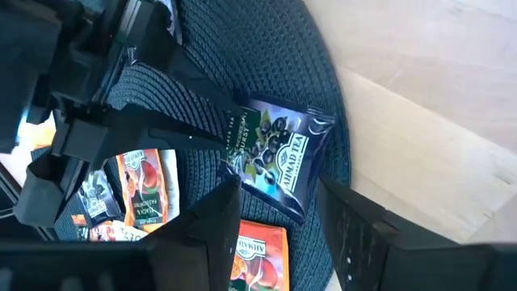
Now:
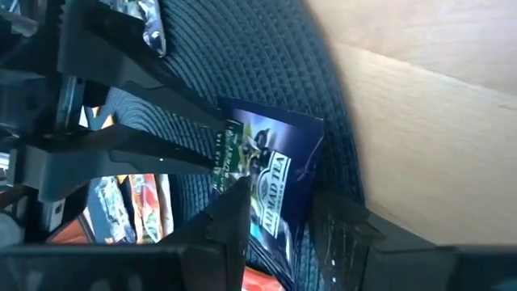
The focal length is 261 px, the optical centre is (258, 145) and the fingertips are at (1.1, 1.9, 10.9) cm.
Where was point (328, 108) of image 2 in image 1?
[332, 109]
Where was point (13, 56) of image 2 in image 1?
[85, 42]
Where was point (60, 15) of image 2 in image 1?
[125, 6]
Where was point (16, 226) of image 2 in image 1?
[59, 192]
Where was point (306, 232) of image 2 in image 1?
[312, 200]
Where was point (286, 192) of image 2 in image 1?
[303, 161]
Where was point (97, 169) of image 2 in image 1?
[136, 143]
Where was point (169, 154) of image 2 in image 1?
[196, 133]
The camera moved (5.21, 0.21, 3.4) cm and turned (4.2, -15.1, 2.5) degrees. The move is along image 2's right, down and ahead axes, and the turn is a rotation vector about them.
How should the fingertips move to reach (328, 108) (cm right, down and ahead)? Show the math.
Same point in image 1: (332, 109)
Lens distortion: small
With the camera's turn undone = (332, 109) rotated by (-4.2, 15.1, -2.5) degrees = (412, 120)
Parallax in x = 412 - 328 = 84 px
Pixels from centre = 412 - 258 = 154 px
Depth = (focal length × move right - pixels from centre × move ahead) / parallax = (261 × 5.21 - 154 × 3.4) / 84 = (1359.81 - 523.6) / 84 = 836.21 / 84 = 10.0 cm
Right of the camera = (x - centre x) × depth / focal length = (328 - 258) × 10.0 / 261 = 2.7 cm
Down from the camera = (y - centre y) × depth / focal length = (108 - 145) × 10.0 / 261 = -1.4 cm
Offset = (right, down, depth) - fingertips = (2.7, -1.4, 10.0) - (1.1, 1.9, 10.9) = (1.6, -3.3, -0.9) cm
Would the fingertips close on that exact spot? no
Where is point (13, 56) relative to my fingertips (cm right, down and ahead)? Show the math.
Same point in image 1: (85, 42)
Lens distortion: small
With the camera's turn undone = (85, 42) rotated by (-4.2, 15.1, -2.5) degrees = (170, 80)
Parallax in x = 170 - 13 = 157 px
Pixels from centre = 170 - 258 = -88 px
Depth = (focal length × move right - pixels from centre × move ahead) / parallax = (261 × 5.21 - (-88) × 3.4) / 157 = (1359.81 - (-299.2)) / 157 = 1659.01 / 157 = 10.6 cm
Right of the camera ≈ -10.1 cm
Down from the camera ≈ -3.6 cm
Offset = (right, down, depth) - fingertips = (-10.1, -3.6, 10.6) - (1.1, 1.9, 10.9) = (-11.2, -5.5, -0.3) cm
Would the fingertips close on that exact spot? no
